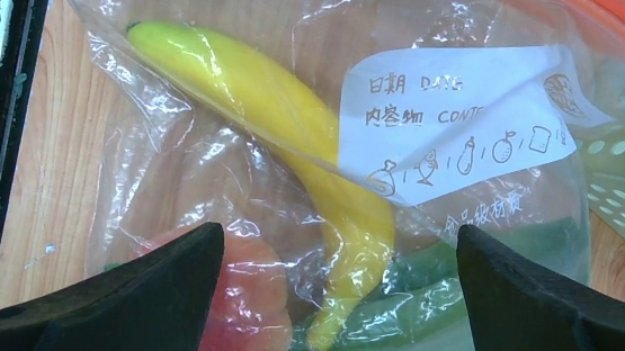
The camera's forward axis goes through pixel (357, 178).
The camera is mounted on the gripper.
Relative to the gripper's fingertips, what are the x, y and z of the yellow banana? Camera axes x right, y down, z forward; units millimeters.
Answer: (-45, -60, 18)
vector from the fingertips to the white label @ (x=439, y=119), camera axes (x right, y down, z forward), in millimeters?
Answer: (33, -38, -7)
